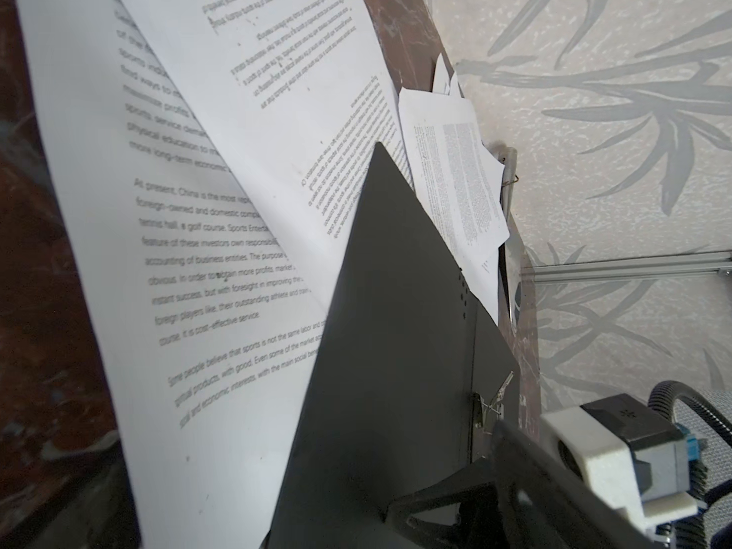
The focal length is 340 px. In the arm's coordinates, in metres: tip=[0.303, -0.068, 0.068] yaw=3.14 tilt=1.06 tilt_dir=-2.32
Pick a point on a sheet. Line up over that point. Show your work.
Sheet: pixel (206, 316)
Spot straight below the gripper: (203, 413)
Offset right in the image ≈ -0.002 m
Offset up in the image ≈ 0.035 m
Image right, in the arm's axes = (cos(yaw), sin(yaw)) = (cos(3.14), sin(3.14)) = (-1.000, 0.002)
Image up, in the arm's axes = (-sin(yaw), cos(yaw)) = (-0.002, -1.000)
Move = offset right · image right + offset up · image up = -0.002 · (-1.000, 0.002) + 0.035 · (-0.002, -1.000) = (0.002, -0.035) m
Goal = tip + move = (0.303, -0.068) + (0.002, -0.035) = (0.305, -0.103) m
Length of the move = √(0.002² + (-0.035)²) = 0.035 m
Lined up before the move (within 0.02 m)? 0.035 ≥ 0.02, so no
